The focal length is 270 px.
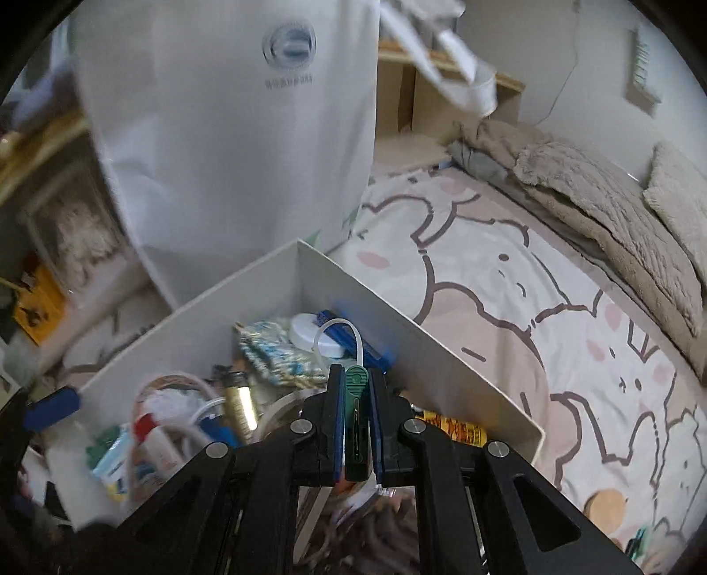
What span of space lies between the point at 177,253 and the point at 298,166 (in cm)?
12.5

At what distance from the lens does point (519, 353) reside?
0.990 feet

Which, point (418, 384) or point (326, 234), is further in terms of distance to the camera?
point (326, 234)

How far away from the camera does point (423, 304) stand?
1.175 feet

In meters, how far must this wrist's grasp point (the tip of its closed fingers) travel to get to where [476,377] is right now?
0.098

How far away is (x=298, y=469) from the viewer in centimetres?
6.2

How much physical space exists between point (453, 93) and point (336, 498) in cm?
25.6

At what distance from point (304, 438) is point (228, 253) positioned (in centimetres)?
19.1

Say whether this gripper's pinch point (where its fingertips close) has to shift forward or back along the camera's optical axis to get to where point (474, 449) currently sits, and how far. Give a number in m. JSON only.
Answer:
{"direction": "back", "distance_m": 0.058}

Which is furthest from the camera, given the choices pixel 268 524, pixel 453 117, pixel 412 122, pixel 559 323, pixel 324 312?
pixel 412 122

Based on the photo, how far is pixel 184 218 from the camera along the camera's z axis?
0.551 feet

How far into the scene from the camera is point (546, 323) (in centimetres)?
34.0

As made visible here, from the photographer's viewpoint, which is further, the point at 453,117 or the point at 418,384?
the point at 453,117

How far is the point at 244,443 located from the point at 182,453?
0.049 meters

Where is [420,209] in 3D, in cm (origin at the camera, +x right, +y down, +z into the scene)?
(12.2, -17.8, 48.3)

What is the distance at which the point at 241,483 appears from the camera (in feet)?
0.196

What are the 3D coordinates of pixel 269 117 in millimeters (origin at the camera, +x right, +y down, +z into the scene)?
(-64, -139, 161)

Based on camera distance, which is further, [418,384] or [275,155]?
[418,384]

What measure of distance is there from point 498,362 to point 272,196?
1.026ft

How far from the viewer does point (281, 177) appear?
0.678ft

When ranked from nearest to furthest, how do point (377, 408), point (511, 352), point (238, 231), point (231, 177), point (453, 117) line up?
point (377, 408)
point (231, 177)
point (238, 231)
point (511, 352)
point (453, 117)

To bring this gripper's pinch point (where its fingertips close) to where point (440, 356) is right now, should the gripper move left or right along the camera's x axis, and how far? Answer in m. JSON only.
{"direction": "right", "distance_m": 0.061}

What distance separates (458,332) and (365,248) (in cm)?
18.5

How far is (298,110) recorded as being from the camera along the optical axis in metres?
0.172

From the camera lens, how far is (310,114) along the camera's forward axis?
0.608 feet

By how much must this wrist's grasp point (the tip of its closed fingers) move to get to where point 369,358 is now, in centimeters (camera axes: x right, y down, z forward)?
(1.1, 1.1, 11.1)

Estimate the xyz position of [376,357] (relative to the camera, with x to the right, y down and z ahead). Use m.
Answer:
(0.018, 0.047, 0.240)
